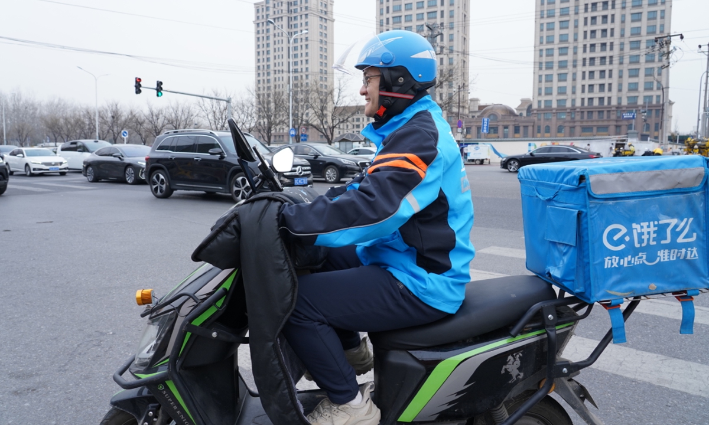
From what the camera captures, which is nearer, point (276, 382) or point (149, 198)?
point (276, 382)

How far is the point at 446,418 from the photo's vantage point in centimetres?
200

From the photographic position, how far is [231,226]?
1.77 metres

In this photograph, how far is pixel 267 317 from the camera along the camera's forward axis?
1.82 metres

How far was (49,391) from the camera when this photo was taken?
10.3ft

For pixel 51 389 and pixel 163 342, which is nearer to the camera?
pixel 163 342

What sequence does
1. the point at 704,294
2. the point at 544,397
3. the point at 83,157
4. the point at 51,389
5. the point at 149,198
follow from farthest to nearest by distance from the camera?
the point at 83,157
the point at 149,198
the point at 704,294
the point at 51,389
the point at 544,397

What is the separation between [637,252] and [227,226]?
1.45 meters

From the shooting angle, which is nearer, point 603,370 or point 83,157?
point 603,370

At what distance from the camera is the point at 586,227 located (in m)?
1.84

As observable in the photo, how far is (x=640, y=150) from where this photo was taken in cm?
4641

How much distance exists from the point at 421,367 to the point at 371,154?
23067mm

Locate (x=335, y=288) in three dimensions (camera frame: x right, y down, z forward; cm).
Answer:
(-7, 28, 192)

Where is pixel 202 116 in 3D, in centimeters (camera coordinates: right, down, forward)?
(-1913, -1207, 6600)

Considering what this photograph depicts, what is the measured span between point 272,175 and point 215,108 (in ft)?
211

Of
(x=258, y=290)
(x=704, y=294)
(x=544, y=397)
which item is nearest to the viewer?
(x=258, y=290)

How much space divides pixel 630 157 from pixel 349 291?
4.21ft

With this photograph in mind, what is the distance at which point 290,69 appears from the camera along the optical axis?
141 feet

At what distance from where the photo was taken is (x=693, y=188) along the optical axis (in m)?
1.86

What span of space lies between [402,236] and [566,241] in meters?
0.59

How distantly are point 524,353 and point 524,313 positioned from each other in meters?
0.15

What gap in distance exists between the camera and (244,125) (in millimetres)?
62375

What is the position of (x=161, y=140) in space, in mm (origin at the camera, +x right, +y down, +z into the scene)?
(-5362, -2006, 14547)
